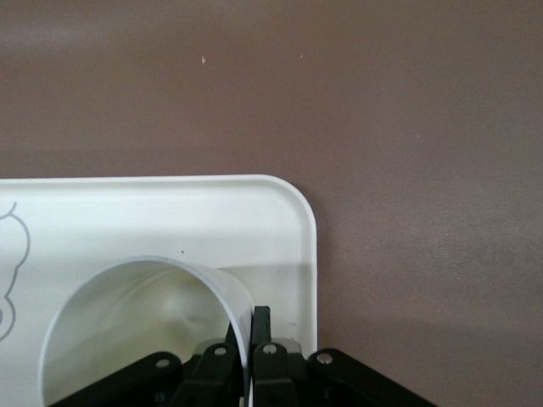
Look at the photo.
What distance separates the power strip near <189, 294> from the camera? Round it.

power strip not visible

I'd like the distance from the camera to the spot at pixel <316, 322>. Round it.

7 in

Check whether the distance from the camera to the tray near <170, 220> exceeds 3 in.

yes

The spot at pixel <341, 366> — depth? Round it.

4 in

